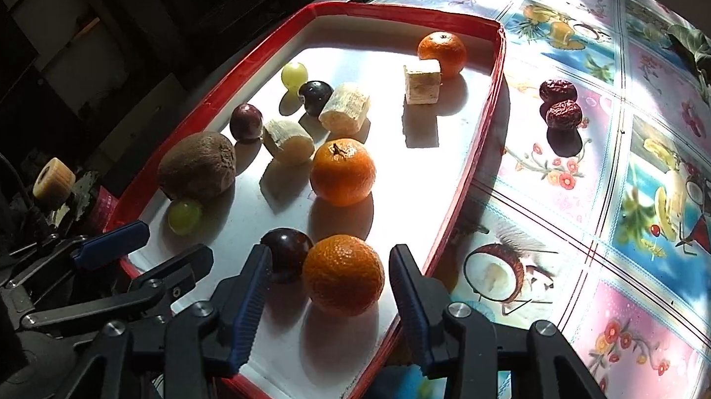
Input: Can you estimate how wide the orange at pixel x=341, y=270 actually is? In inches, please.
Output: roughly 1.3 in
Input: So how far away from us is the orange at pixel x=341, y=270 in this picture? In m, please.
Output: roughly 0.117 m
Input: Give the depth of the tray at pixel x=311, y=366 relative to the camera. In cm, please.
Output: roughly 12.6 cm
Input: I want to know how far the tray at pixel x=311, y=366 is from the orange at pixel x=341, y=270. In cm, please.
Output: roughly 5.7 cm
